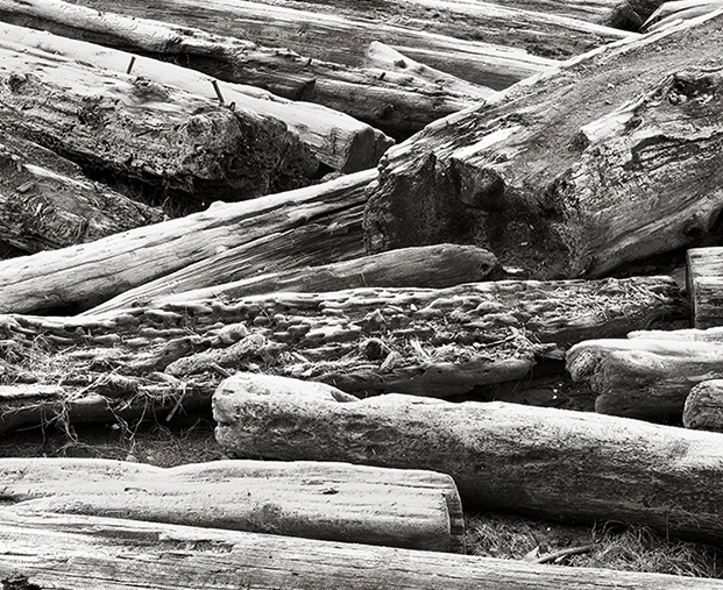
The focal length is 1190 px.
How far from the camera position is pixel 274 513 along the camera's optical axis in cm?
431

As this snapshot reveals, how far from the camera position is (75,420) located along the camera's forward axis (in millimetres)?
5295

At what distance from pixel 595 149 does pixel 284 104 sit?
2488 millimetres

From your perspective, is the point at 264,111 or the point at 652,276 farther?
the point at 264,111

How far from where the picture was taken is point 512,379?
5235 millimetres

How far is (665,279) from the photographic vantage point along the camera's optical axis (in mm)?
5569

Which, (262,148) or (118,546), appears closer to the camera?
(118,546)

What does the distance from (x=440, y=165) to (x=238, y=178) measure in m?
1.68

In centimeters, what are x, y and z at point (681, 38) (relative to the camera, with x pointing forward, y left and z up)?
(637, -171, 137)

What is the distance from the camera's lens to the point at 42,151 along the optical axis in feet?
23.6

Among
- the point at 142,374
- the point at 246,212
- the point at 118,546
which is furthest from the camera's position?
the point at 246,212

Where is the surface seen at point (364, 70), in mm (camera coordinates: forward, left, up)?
(8016, -24, 1504)

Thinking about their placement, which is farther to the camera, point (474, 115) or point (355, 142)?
point (355, 142)

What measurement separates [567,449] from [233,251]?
94.5 inches

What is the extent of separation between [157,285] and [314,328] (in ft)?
3.56

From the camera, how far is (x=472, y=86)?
784 cm

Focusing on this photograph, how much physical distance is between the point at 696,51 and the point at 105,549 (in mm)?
4057

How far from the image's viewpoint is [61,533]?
4.24 m

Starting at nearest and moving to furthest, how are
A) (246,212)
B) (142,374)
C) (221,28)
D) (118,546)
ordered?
(118,546) → (142,374) → (246,212) → (221,28)

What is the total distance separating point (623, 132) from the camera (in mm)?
5599

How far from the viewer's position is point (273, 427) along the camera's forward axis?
15.7ft

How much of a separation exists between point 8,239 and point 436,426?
3.38 m

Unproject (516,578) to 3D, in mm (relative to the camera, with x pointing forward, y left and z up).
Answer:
(3846, -503, -923)
